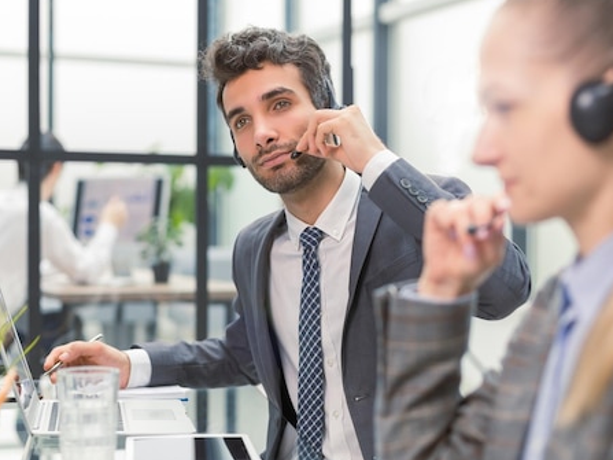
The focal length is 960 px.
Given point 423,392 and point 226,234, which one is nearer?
point 423,392

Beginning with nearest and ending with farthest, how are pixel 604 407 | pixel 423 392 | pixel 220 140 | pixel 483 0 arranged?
pixel 604 407
pixel 423 392
pixel 220 140
pixel 483 0

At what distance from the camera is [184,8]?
3613 millimetres

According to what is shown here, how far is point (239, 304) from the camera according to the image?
2037mm

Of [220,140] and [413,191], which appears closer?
[413,191]

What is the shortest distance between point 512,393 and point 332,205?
947 millimetres

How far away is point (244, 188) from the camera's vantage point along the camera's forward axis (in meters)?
3.73

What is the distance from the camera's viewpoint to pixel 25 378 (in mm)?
1850

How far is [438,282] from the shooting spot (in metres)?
1.02

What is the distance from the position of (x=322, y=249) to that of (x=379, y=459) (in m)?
0.85

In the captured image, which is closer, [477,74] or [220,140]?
[477,74]

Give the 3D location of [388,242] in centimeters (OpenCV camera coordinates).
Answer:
(15, 2, 177)

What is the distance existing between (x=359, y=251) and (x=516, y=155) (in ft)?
2.94

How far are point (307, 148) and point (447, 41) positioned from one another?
13.3ft

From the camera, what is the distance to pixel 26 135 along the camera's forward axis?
324cm

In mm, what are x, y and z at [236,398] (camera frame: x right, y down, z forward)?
(-148, 359, 2051)

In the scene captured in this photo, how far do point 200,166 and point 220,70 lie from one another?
4.88 feet

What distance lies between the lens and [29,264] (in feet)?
10.2

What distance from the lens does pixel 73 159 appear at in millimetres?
3231

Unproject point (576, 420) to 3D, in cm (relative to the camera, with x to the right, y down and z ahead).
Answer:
(23, 16, 81)

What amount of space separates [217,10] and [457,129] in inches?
88.0

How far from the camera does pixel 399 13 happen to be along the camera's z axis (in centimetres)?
595

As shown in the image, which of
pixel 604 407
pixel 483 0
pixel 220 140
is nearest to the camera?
pixel 604 407
